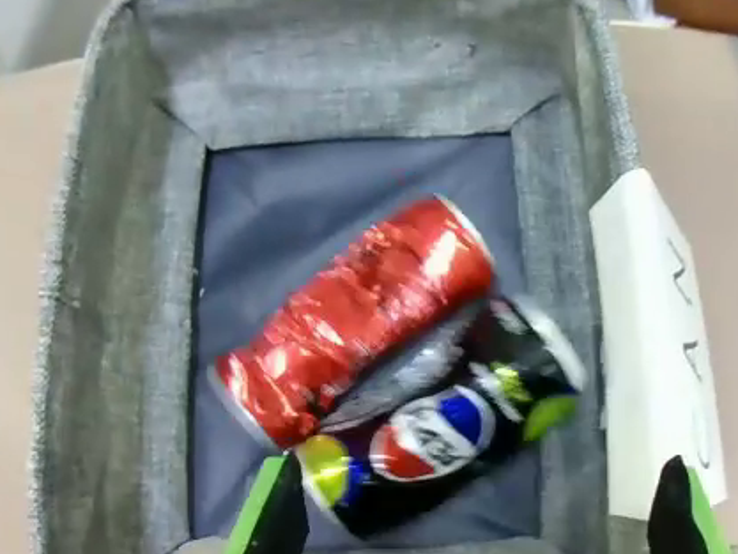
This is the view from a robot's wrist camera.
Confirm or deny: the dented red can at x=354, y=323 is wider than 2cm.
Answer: Yes.
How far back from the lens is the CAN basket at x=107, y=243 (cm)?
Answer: Depth: 27cm.
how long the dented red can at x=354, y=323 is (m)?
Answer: I make the dented red can at x=354, y=323 about 0.12m.
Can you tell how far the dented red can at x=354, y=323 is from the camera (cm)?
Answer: Looks like 25cm.
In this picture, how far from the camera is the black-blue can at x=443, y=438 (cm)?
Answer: The camera is 25cm from the black-blue can at x=443, y=438.
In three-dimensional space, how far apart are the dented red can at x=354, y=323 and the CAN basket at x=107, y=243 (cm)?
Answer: It comes to 12cm.
